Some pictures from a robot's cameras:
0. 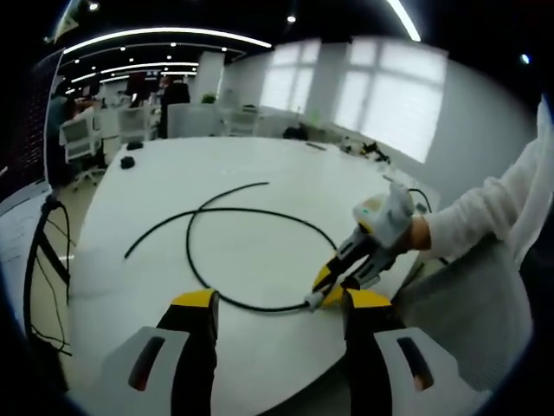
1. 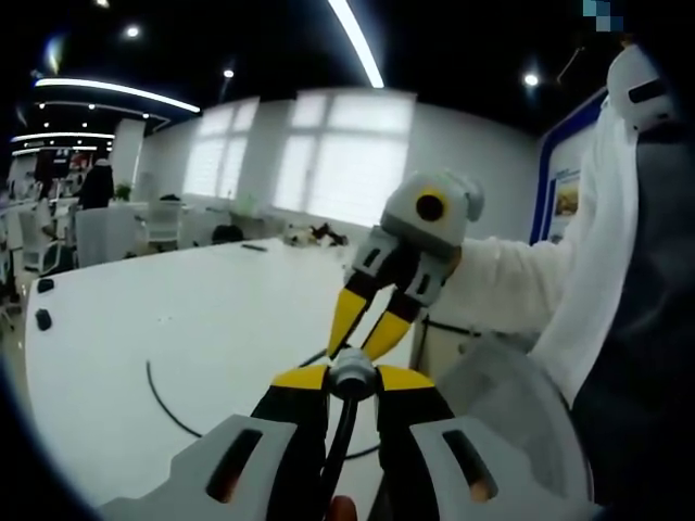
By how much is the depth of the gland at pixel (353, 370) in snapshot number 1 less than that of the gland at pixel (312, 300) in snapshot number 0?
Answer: 0.16 m.
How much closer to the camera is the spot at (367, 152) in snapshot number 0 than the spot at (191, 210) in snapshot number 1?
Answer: 0.71 m.
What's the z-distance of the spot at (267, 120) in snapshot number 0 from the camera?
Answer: 2.84 m.
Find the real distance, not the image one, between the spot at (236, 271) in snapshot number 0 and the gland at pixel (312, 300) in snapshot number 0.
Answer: 0.13 m.
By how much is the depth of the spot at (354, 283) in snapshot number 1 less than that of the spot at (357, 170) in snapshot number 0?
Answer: 0.92 m.
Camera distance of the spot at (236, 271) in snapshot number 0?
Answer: 0.29 m.
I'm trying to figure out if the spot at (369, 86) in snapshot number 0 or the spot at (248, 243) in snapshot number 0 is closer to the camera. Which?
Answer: The spot at (248, 243) in snapshot number 0.
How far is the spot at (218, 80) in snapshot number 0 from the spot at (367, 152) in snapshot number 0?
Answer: 5.35 m.
